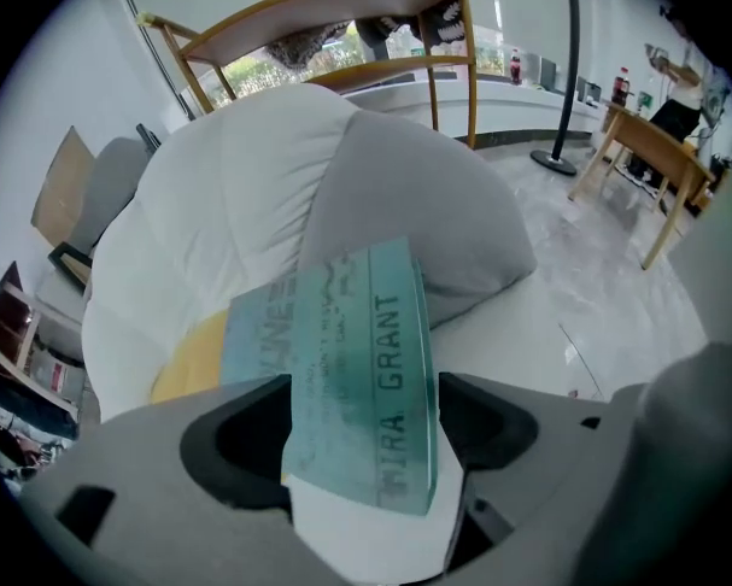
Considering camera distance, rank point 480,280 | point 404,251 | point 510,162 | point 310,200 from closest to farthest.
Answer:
1. point 404,251
2. point 480,280
3. point 310,200
4. point 510,162

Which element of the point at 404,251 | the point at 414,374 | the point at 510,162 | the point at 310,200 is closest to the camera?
the point at 414,374

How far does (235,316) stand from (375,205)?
0.545 ft

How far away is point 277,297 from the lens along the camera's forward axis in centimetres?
12.9

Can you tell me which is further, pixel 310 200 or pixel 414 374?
pixel 310 200

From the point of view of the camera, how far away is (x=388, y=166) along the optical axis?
0.154 m

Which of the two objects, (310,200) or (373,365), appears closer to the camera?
(373,365)

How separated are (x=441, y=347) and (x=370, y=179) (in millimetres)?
179

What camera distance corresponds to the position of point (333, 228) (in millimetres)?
188

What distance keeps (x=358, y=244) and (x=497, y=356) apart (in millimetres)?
167

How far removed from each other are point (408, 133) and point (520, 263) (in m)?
0.172

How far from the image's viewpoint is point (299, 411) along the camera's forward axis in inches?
3.91

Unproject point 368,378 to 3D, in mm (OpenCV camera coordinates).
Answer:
(1, 44, 89)

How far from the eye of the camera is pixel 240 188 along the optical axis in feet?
0.677

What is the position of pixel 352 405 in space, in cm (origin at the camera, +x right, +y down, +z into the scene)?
(-0.7, 6.0, 8.8)

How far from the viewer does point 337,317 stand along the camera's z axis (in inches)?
4.17

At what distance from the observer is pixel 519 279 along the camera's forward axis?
0.471ft

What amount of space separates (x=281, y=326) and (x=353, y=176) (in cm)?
16.2

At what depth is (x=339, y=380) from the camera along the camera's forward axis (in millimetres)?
96

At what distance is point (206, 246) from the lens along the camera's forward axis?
9.79 inches

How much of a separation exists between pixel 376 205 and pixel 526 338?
0.186m

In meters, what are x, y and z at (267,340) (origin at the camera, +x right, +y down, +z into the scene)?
(-0.073, 0.035, 0.123)

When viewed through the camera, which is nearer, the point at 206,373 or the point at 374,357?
the point at 374,357
